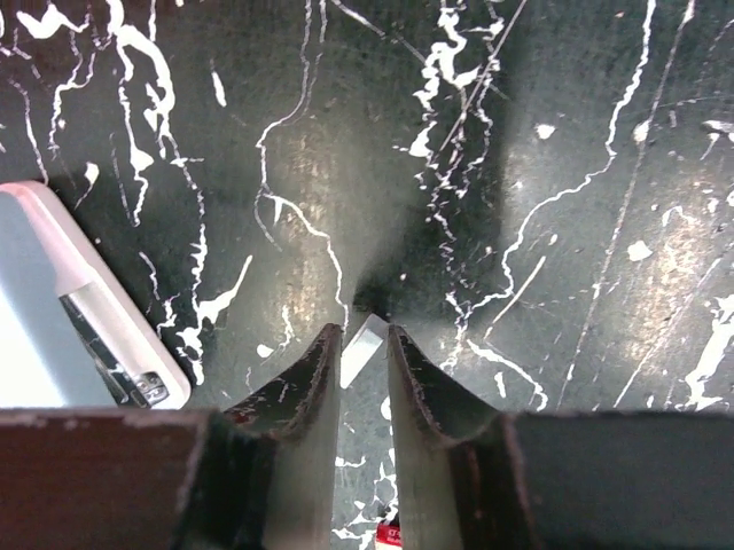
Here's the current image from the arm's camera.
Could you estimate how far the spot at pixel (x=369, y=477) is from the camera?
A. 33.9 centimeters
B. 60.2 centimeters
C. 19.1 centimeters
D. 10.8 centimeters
C
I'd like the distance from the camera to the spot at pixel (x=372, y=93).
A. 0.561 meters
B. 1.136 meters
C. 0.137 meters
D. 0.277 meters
C
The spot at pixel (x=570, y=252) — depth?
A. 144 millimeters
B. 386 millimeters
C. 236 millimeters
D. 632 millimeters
A
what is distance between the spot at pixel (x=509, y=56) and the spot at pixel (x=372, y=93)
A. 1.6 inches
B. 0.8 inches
A
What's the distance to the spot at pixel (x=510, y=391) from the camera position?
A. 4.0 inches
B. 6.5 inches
B
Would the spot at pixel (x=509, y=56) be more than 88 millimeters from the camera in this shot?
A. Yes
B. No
A
